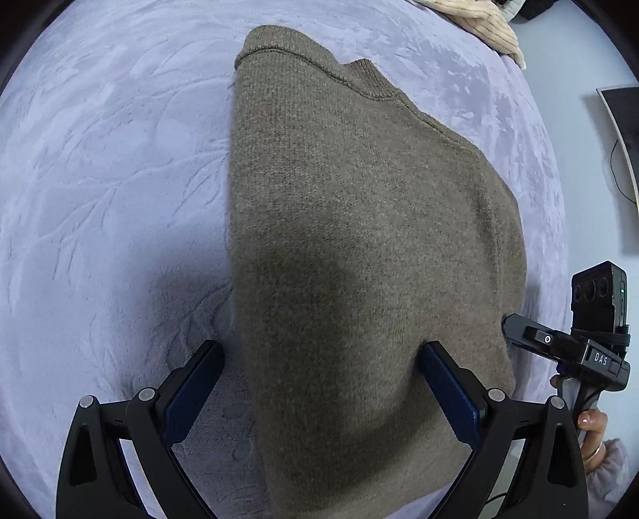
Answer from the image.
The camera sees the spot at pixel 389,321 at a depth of 0.105 m.
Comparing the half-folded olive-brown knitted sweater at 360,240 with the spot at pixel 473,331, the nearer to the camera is the half-folded olive-brown knitted sweater at 360,240.
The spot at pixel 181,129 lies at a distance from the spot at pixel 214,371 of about 0.119 m.
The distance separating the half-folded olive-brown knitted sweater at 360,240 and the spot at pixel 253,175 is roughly 0.050 m.
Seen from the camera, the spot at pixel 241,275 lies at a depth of 0.091 m.
